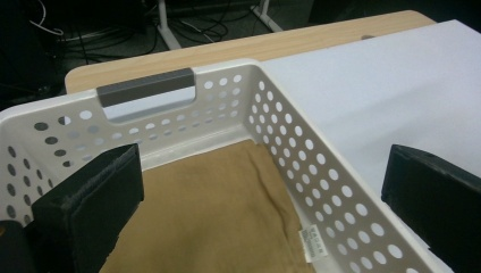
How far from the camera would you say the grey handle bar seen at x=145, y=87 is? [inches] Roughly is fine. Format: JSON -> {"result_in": 8}
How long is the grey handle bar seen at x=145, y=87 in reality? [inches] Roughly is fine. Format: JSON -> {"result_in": 3}
